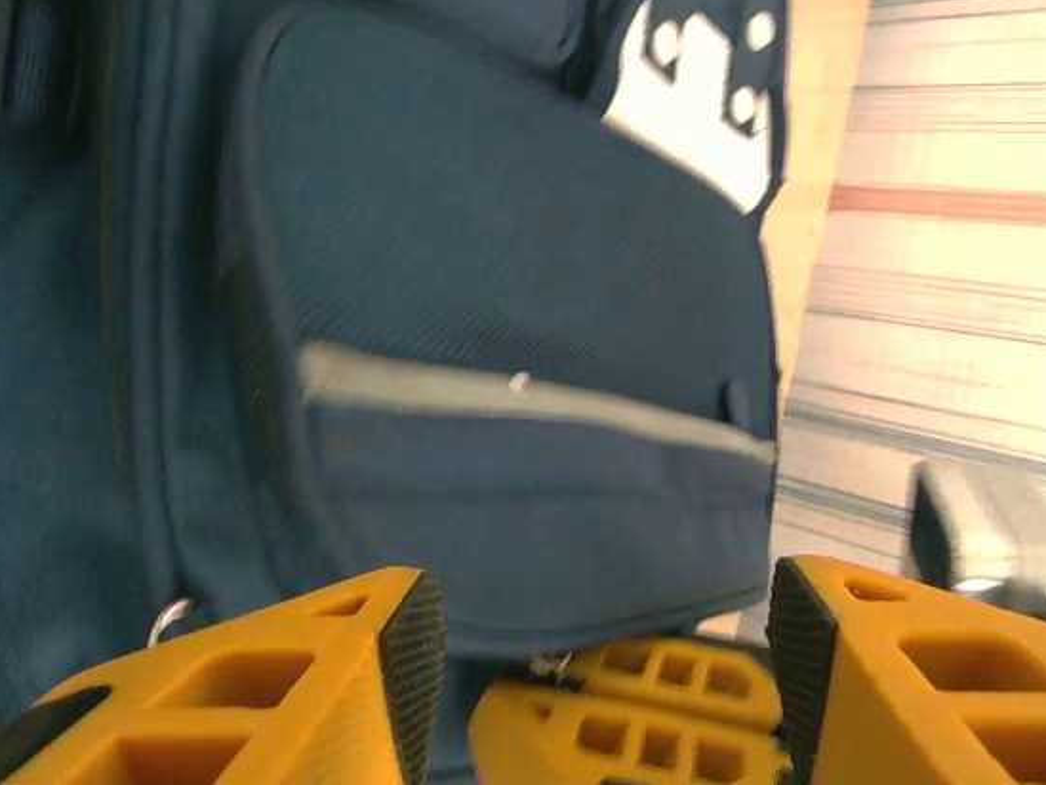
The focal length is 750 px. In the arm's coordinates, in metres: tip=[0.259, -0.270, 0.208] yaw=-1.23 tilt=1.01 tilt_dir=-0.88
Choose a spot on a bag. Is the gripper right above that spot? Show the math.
Bag: pixel (437, 132)
Where the gripper would land: (286, 483)
Offset right in the image ≈ 0.065 m
Offset up in the image ≈ 0.066 m
Image right, in the arm's axes = (cos(yaw), sin(yaw)) = (cos(-1.23), sin(-1.23)) = (0.334, -0.942)
Image up, in the arm's axes = (-sin(yaw), cos(yaw)) = (0.942, 0.334)
Move = offset right · image right + offset up · image up = 0.065 · (0.334, -0.942) + 0.066 · (0.942, 0.334) = (0.084, -0.039) m
Goal = tip + move = (0.259, -0.270) + (0.084, -0.039) = (0.343, -0.309) m
Distance to move = √(0.084² + (-0.039)²) = 0.093 m
Lined up (within 0.02 m)? 0.093 ≥ 0.02, so no
